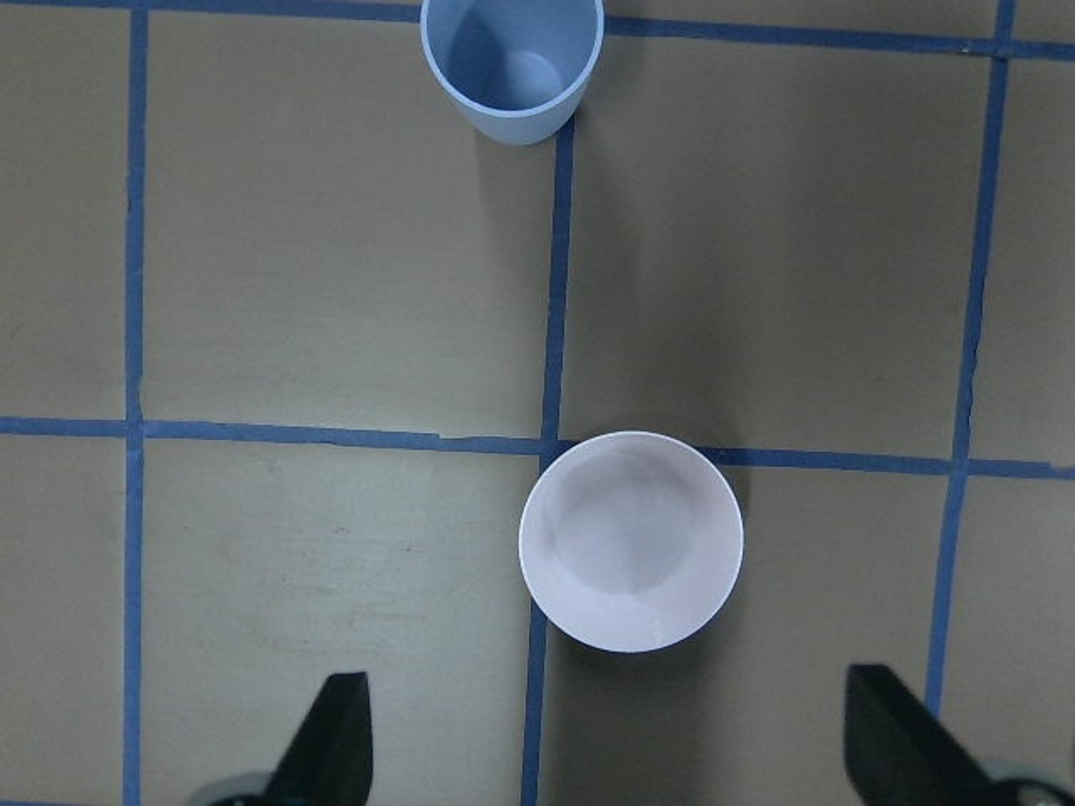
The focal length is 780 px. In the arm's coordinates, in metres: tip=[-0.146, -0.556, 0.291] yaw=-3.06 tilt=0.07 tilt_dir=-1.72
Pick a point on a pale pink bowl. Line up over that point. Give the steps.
Pale pink bowl: at (632, 543)
Going straight down, the gripper lands at: (560, 485)
Offset right in the picture ≈ 0.041 m
Offset up in the picture ≈ -0.035 m
Picture right, in the arm's axes = (cos(yaw), sin(yaw)) = (cos(-3.06), sin(-3.06)) = (-0.997, -0.082)
Picture up, in the arm's axes = (-sin(yaw), cos(yaw)) = (0.082, -0.997)
Move = offset right × picture right + offset up × picture up = 0.041 × (-0.997, -0.082) + (-0.035) × (0.082, -0.997) = (-0.044, 0.032) m
New position = tip + move = (-0.146, -0.556) + (-0.044, 0.032) = (-0.190, -0.524) m
Length of the move = √((-0.044)² + 0.032²) = 0.054 m
Lined up already (within 0.02 m)? 0.054 ≥ 0.02, so no
